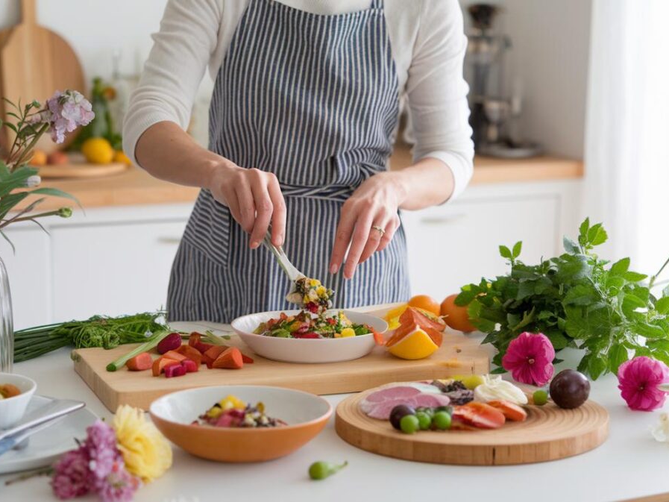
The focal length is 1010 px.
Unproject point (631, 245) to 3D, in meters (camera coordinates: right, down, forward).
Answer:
(0.82, -0.01, 2.84)

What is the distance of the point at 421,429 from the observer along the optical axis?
1091 millimetres

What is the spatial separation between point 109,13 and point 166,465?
2375mm

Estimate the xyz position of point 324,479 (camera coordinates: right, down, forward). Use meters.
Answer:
(-0.01, 0.23, 1.01)

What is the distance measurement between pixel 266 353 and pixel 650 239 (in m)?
1.75

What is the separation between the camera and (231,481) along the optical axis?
99cm

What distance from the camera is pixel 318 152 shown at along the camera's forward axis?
1.80 metres

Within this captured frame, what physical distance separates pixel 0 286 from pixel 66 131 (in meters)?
0.20

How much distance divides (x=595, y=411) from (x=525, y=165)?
1.90 metres

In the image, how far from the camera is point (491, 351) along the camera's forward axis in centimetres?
145

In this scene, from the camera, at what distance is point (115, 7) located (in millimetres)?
3104

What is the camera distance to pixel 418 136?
1927 millimetres

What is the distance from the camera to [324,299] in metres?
1.41

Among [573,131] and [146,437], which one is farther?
[573,131]

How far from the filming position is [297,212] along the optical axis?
71.2 inches

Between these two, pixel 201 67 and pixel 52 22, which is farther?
pixel 52 22

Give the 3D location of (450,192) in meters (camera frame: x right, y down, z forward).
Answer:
(0.21, -0.11, 1.85)

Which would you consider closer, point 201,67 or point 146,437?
point 146,437

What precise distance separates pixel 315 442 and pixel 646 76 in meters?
1.99

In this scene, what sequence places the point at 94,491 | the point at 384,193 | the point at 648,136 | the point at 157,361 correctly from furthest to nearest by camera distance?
the point at 648,136 > the point at 384,193 > the point at 157,361 > the point at 94,491

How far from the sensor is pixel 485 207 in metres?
3.00

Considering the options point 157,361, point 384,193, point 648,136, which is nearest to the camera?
point 157,361

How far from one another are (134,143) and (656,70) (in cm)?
160
